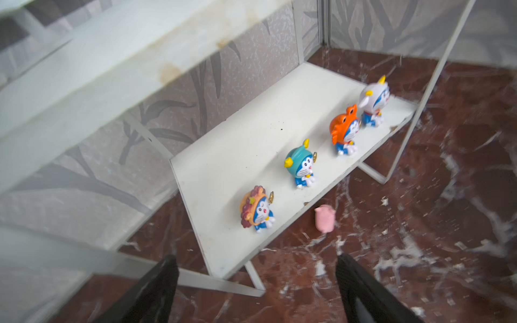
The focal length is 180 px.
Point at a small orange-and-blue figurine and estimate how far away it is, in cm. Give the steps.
Location: (345, 125)
Edge pixels: (331, 134), (359, 128)
Apparent size = √((359 − 331)² + (134 − 128)²) = 29 px
Physical size ≈ 2.9 cm
Depth = focal length × physical size ÷ apparent size = 180 × 2.9 ÷ 29 = 18.0 cm
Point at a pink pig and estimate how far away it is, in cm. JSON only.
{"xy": [325, 213], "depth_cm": 31.4}
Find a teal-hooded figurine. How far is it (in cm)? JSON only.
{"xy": [300, 159], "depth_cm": 17.2}
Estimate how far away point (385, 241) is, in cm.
28.8
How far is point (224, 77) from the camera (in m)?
0.497
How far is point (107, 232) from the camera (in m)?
0.448
